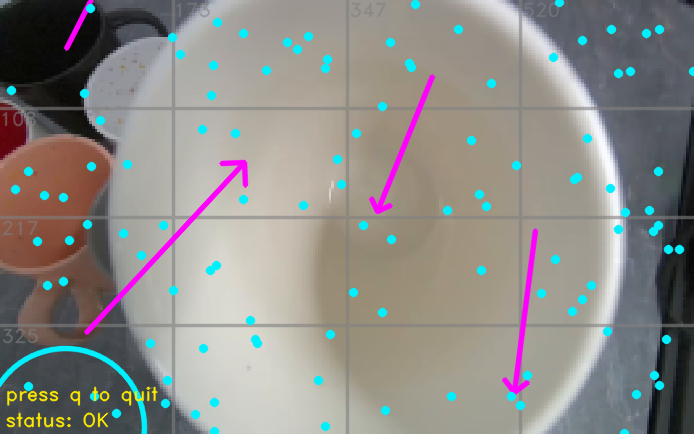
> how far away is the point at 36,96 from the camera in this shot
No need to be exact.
The depth is 10 inches.
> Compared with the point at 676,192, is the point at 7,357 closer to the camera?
Yes.
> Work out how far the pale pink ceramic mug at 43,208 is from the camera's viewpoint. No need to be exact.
The pale pink ceramic mug at 43,208 sits about 10 inches away.
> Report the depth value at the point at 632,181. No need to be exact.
The depth is 13 inches.
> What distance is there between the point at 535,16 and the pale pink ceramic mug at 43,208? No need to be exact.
Around 21 inches.
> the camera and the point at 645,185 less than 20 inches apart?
Yes.
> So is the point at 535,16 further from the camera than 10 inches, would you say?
Yes.
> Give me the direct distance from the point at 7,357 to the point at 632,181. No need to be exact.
My estimate is 23 inches.
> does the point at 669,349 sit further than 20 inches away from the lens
No.
